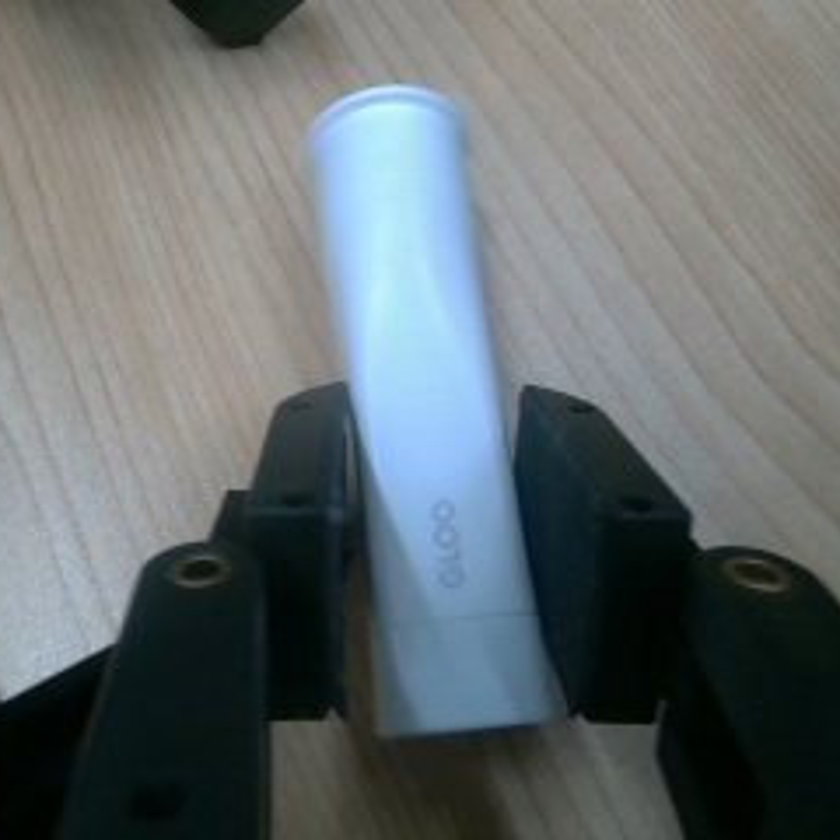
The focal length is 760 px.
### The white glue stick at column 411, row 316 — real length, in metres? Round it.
I'd put the white glue stick at column 411, row 316 at 0.08m.

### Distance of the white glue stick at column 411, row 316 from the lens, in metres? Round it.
Looks like 0.09m.

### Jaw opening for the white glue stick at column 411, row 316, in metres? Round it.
Probably around 0.02m.

